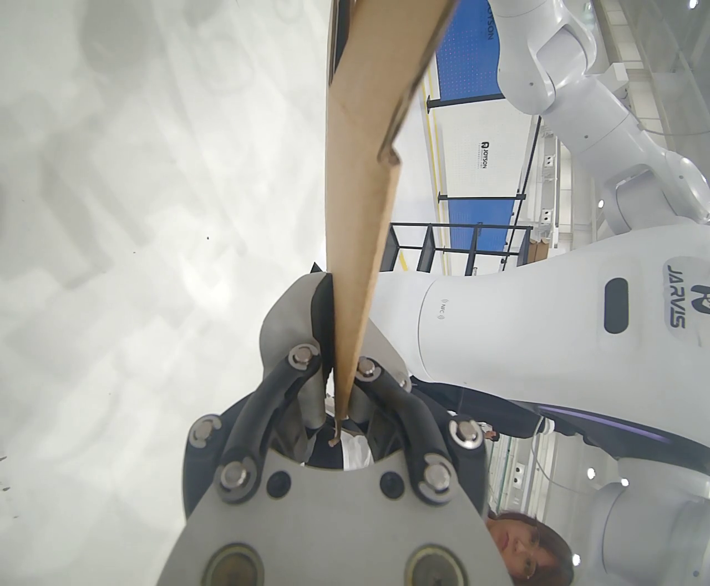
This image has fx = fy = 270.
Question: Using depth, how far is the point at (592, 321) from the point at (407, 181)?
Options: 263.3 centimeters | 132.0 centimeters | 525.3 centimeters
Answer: 263.3 centimeters

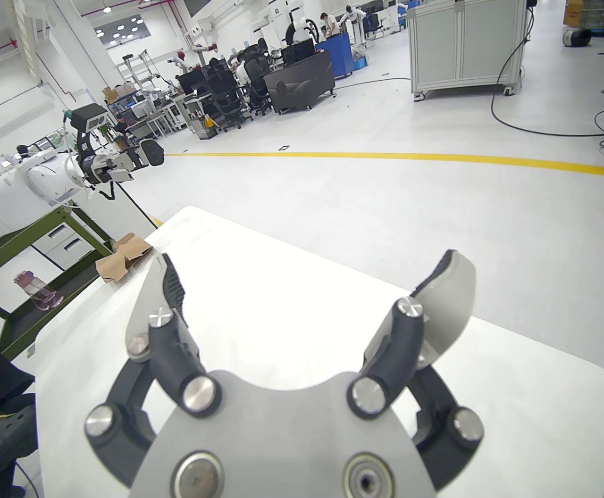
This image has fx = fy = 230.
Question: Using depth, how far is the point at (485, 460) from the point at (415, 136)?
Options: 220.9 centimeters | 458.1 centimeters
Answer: 220.9 centimeters

